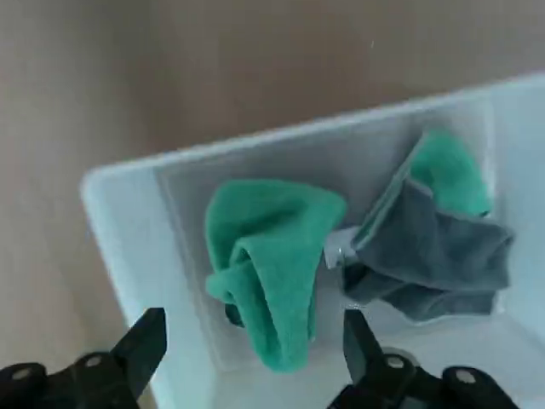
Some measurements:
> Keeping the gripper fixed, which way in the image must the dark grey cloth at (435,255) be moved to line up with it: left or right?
left
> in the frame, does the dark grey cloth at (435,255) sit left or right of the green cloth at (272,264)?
right
